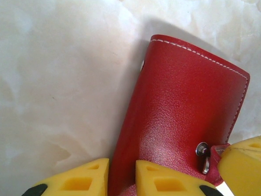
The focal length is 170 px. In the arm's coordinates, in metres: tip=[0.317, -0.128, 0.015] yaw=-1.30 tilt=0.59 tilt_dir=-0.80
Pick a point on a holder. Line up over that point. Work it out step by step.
Holder: at (181, 111)
Spot straight below the gripper: (123, 167)
Error right in the picture: about 0.028 m
Error up in the picture: about 0.031 m
Picture right, in the arm's axes = (cos(yaw), sin(yaw)) = (cos(-1.30), sin(-1.30)) = (0.267, -0.964)
Picture up, in the arm's axes = (-sin(yaw), cos(yaw)) = (0.964, 0.267)
Move = error right * picture right + error up * picture up = 0.028 * (0.267, -0.964) + 0.031 * (0.964, 0.267) = (0.037, -0.019) m
Target = tip + move = (0.317, -0.128) + (0.037, -0.019) = (0.354, -0.147) m
Distance to move = sqrt(0.037^2 + (-0.019)^2) = 0.042 m
Already lined up (within 0.02 m)? 0.042 >= 0.02, so no
